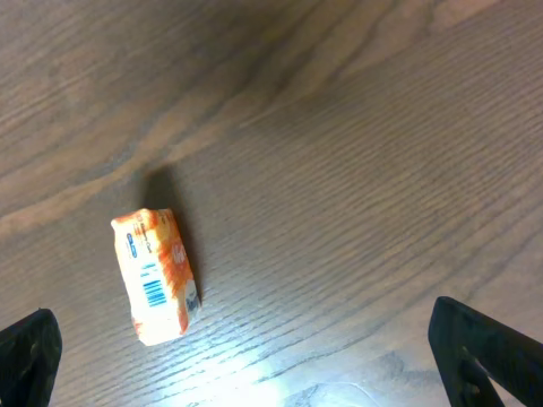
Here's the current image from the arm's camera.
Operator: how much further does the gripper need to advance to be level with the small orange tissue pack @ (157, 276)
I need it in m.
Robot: Around 0.097 meters
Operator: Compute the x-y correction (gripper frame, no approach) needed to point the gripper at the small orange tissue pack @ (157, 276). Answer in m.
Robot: Left 0.045 meters, down 0.052 meters
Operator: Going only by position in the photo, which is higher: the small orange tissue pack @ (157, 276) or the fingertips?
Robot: The small orange tissue pack @ (157, 276)
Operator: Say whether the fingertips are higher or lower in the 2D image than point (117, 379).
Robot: Higher
